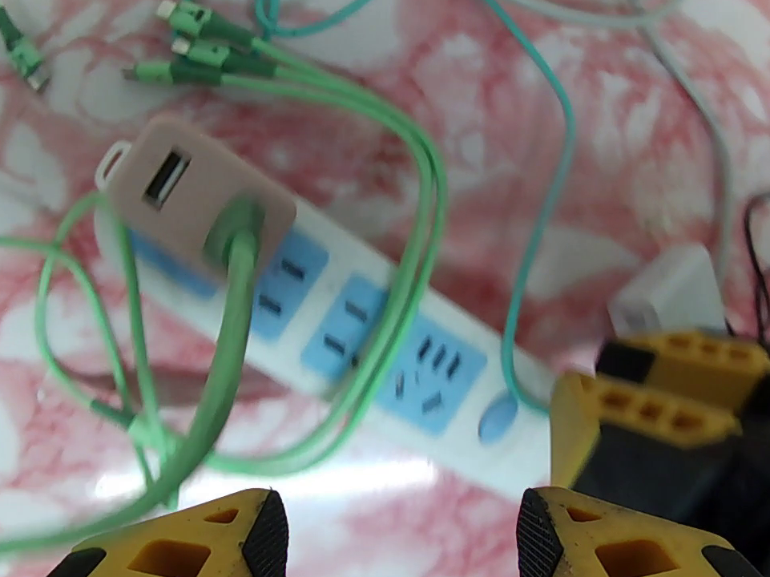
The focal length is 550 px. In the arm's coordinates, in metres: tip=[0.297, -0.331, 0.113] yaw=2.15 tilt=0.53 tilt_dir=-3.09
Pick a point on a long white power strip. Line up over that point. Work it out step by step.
Long white power strip: pixel (444, 403)
Where the gripper would land: (303, 387)
Offset right in the image ≈ 0.047 m
Offset up in the image ≈ -0.010 m
Image right, in the arm's axes = (cos(yaw), sin(yaw)) = (cos(2.15), sin(2.15)) = (-0.547, 0.837)
Image up, in the arm's axes = (-sin(yaw), cos(yaw)) = (-0.837, -0.547)
Move = offset right · image right + offset up · image up = 0.047 · (-0.547, 0.837) + (-0.010) · (-0.837, -0.547) = (-0.017, 0.045) m
New position = tip + move = (0.297, -0.331) + (-0.017, 0.045) = (0.280, -0.286) m
Distance to move = √((-0.017)² + 0.045²) = 0.048 m
Lined up to begin with (within 0.02 m)? 0.048 ≥ 0.02, so no
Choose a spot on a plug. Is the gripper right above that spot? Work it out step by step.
Plug: pixel (177, 181)
Where the gripper would land: (303, 387)
Offset right in the image ≈ -0.037 m
Offset up in the image ≈ 0.061 m
Image right, in the arm's axes = (cos(yaw), sin(yaw)) = (cos(2.15), sin(2.15)) = (-0.547, 0.837)
Image up, in the arm's axes = (-sin(yaw), cos(yaw)) = (-0.837, -0.547)
Move = offset right · image right + offset up · image up = -0.037 · (-0.547, 0.837) + 0.061 · (-0.837, -0.547) = (-0.031, -0.064) m
New position = tip + move = (0.297, -0.331) + (-0.031, -0.064) = (0.266, -0.395) m
Distance to move = √((-0.031)² + (-0.064)²) = 0.071 m
Lined up (within 0.02 m)? 0.071 ≥ 0.02, so no
